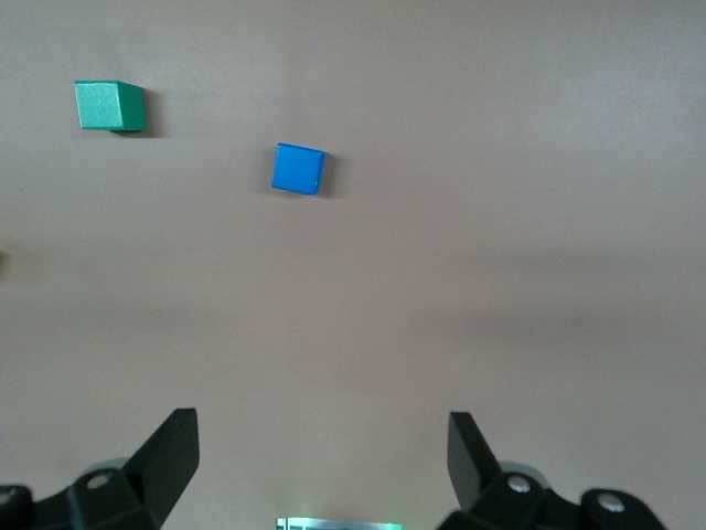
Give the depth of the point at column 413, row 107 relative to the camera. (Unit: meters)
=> 0.494 m
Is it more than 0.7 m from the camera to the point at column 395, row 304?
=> No
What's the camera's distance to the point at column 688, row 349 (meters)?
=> 0.557 m
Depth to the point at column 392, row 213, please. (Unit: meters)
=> 0.526 m
